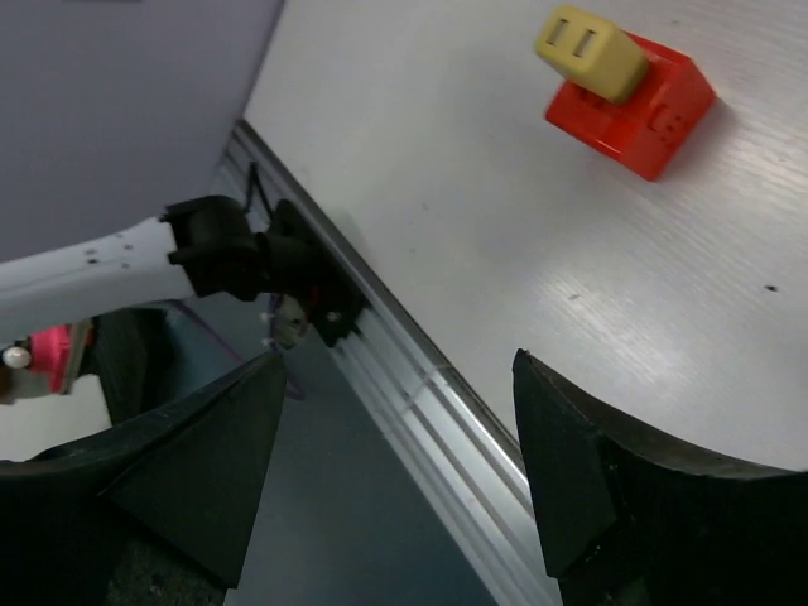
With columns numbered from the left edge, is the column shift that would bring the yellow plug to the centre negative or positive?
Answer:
negative
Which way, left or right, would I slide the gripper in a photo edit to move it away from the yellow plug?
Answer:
left
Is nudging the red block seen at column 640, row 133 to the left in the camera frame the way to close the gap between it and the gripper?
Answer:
yes
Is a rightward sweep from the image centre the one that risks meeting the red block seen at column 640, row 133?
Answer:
yes
